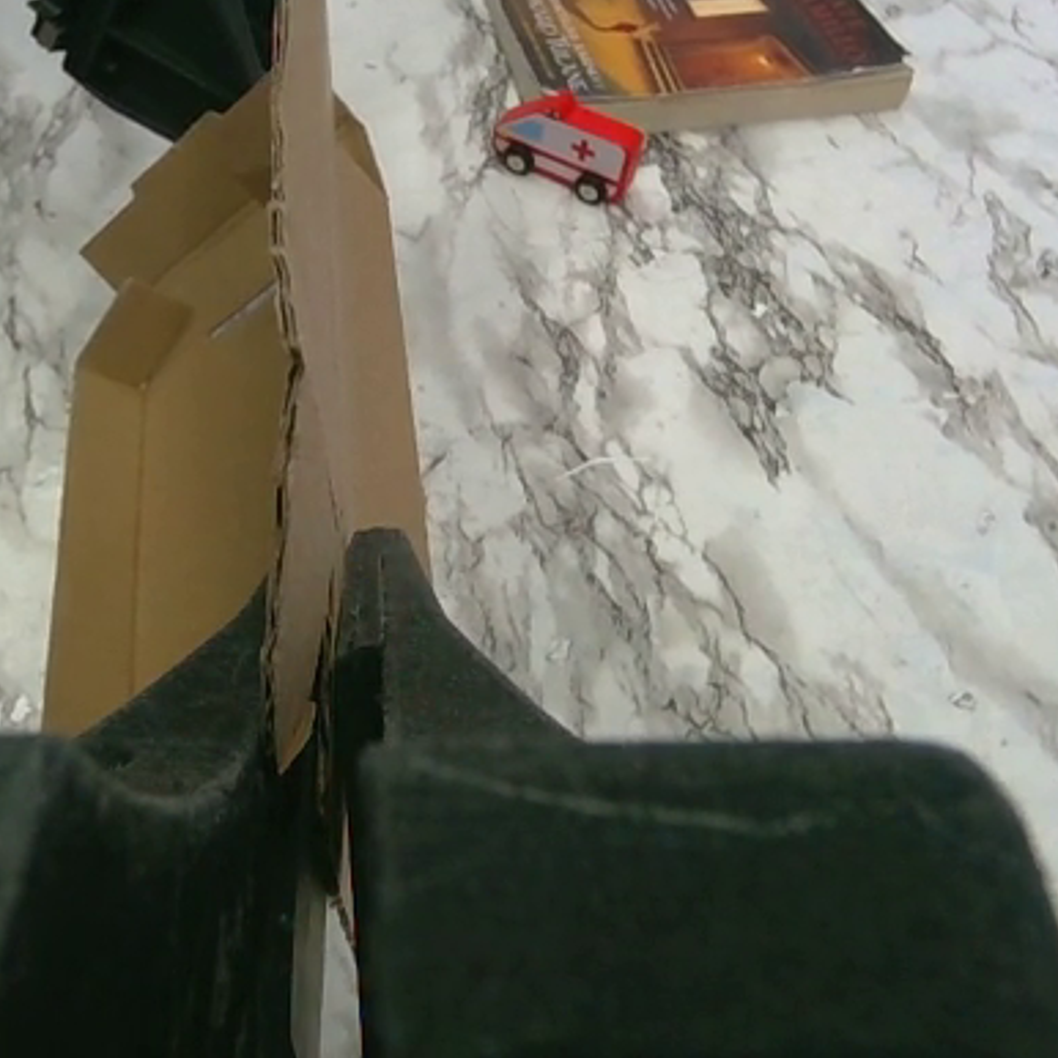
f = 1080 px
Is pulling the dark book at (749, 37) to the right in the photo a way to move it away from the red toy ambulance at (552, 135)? Yes.
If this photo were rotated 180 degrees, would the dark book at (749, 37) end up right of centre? No.
